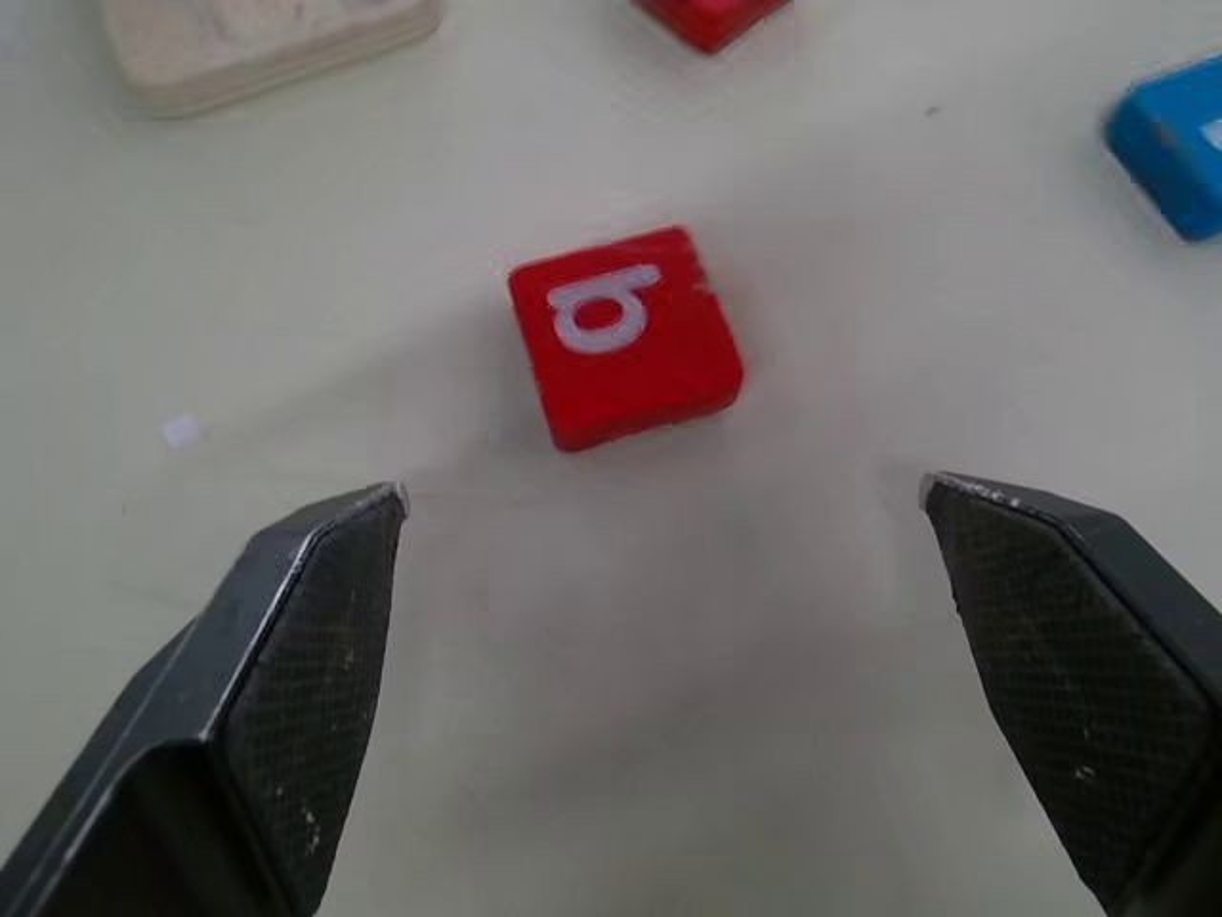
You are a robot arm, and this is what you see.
Does the red letter block at pixel (627,337) measure less than 0.019 meters from side to side? Reply YES or NO. Answer: NO.
Tell me the distance from the viewpoint to the red letter block at pixel (627,337). [m] Leave out the unit. Answer: 0.116
What's the camera's distance to the blue block at pixel (1177,140), in m? Leave out the unit. Answer: 0.129
distance from camera to the wooden tray, in m? Leave out the unit. Answer: 0.145
